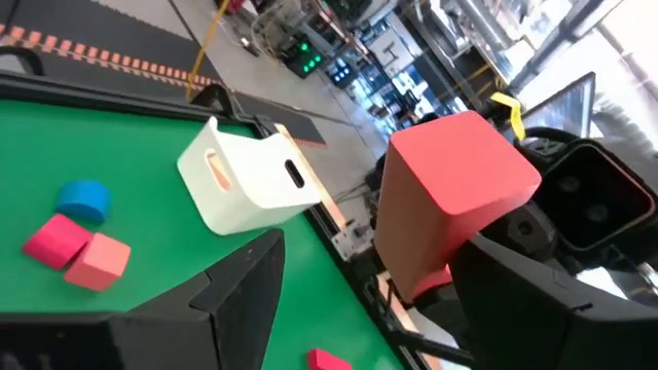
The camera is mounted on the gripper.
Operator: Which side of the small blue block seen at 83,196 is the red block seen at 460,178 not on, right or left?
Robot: left
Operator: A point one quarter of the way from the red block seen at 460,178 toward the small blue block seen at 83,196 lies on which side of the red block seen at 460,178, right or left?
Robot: left
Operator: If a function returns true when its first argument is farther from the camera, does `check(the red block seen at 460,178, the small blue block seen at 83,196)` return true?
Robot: no
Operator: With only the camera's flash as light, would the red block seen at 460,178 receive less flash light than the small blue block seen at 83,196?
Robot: no
